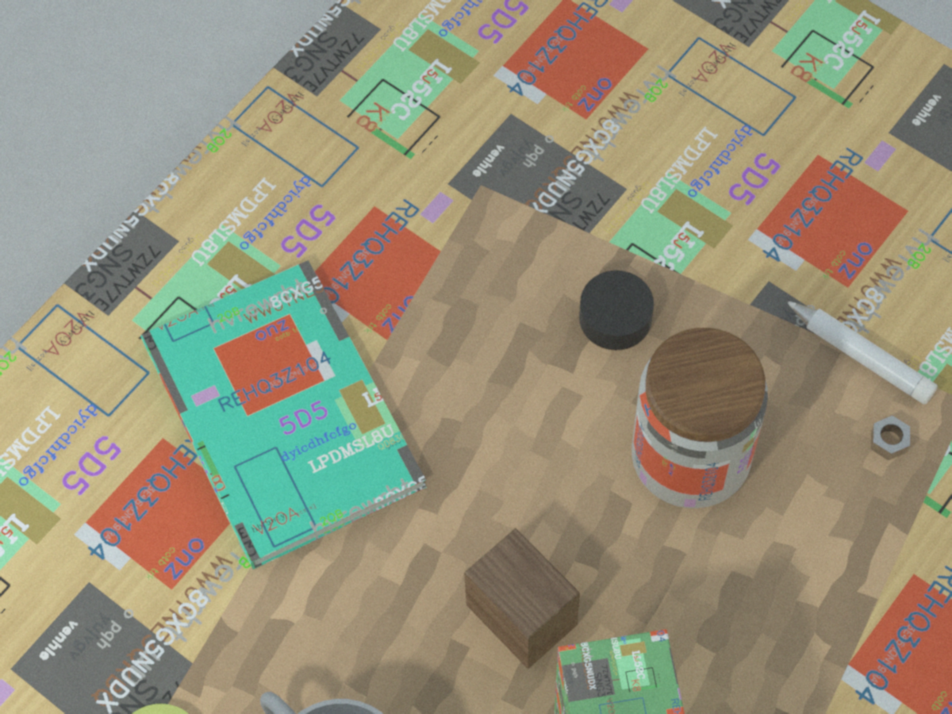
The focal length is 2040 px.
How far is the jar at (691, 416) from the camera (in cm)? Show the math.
True size ~ 8.4 cm
Edges: (636, 408), (761, 426)
Size in the image = sqrt((761 - 636)**2 + (426 - 408)**2) = 126 px
Distance from the camera = focal length * true size / size in the image = 2040 * 8.4 / 126 = 136.0 cm
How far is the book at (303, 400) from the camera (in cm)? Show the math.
True size ~ 13.6 cm
Edges: (197, 452), (367, 370)
Size in the image = sqrt((367 - 197)**2 + (452 - 370)**2) = 189 px
Distance from the camera = focal length * true size / size in the image = 2040 * 13.6 / 189 = 146.8 cm
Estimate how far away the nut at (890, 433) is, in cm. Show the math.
True size ~ 3.1 cm
Edges: (890, 416), (890, 458)
Size in the image = 458 - 416 = 42 px
Distance from the camera = focal length * true size / size in the image = 2040 * 3.1 / 42 = 150.6 cm
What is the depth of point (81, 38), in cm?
267.4
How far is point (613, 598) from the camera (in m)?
1.423
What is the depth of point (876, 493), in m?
1.453
